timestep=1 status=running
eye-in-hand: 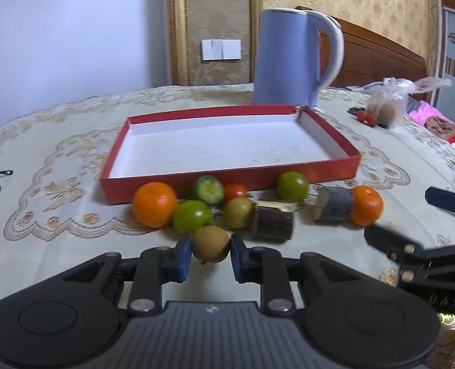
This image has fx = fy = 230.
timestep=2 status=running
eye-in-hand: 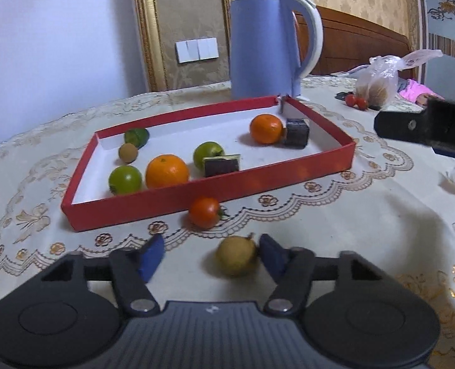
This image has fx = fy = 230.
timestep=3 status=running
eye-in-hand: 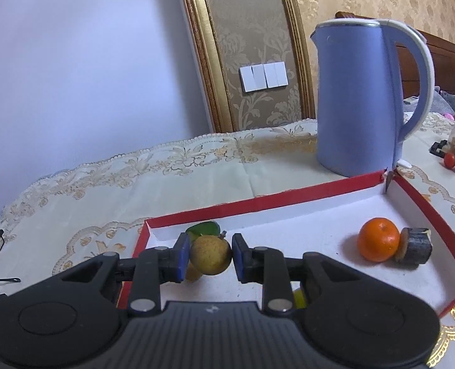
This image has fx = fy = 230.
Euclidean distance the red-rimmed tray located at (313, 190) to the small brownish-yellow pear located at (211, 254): 6 inches.
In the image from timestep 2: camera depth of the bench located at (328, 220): 7 inches.
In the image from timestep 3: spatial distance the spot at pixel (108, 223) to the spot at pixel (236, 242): 10 inches.
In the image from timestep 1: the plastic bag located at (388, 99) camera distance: 15 inches.
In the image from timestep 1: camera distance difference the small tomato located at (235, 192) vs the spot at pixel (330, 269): 5 inches.
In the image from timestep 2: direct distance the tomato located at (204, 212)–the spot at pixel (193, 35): 32 inches.
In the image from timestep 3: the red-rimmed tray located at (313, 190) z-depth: 10 inches.
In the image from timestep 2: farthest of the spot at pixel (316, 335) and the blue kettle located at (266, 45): The blue kettle located at (266, 45).
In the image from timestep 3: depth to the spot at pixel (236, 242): 5 inches.
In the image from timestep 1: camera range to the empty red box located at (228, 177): 9 inches.
